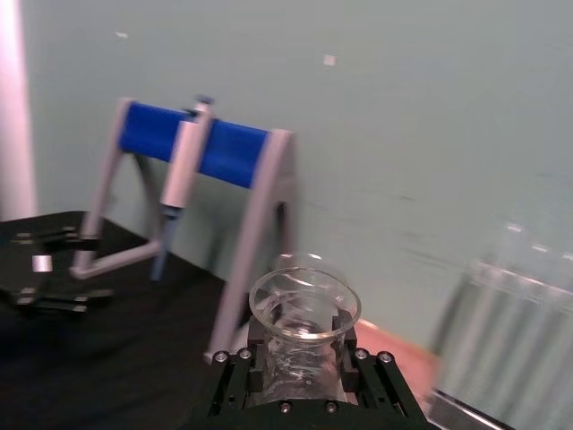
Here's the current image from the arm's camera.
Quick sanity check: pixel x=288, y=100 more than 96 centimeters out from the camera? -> no
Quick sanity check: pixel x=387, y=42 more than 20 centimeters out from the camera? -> yes
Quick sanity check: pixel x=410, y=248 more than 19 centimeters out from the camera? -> yes
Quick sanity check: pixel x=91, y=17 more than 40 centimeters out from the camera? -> yes
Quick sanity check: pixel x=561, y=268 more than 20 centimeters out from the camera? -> yes
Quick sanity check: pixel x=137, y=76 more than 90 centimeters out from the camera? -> no
